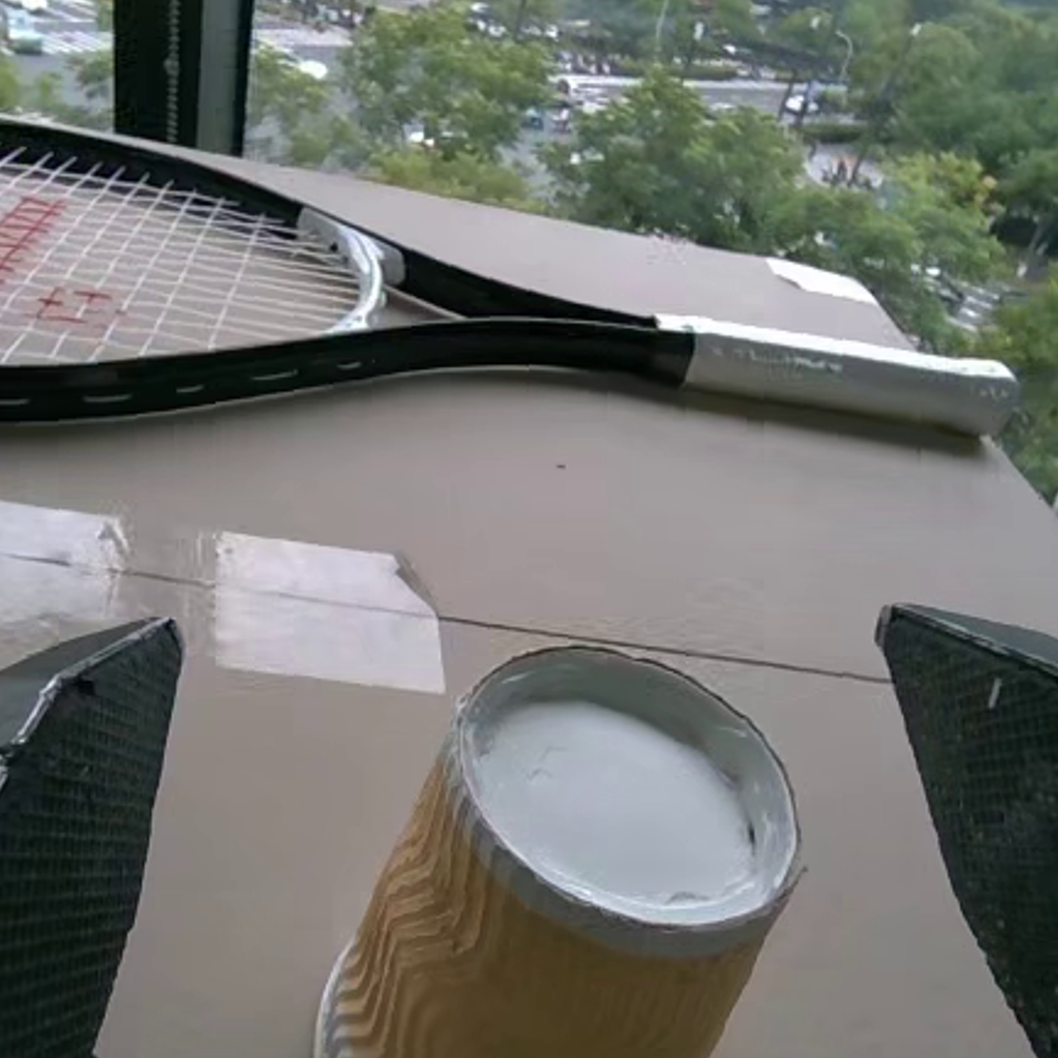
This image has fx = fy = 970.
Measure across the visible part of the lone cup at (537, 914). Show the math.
Actual size ≈ 5.3 cm
Opposite edges: (394, 847), (733, 1008)
Size in pixels = √((733 − 394)² + (1008 − 847)²) = 375 px
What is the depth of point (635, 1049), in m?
0.13
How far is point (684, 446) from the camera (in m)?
0.40
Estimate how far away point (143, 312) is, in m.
0.38
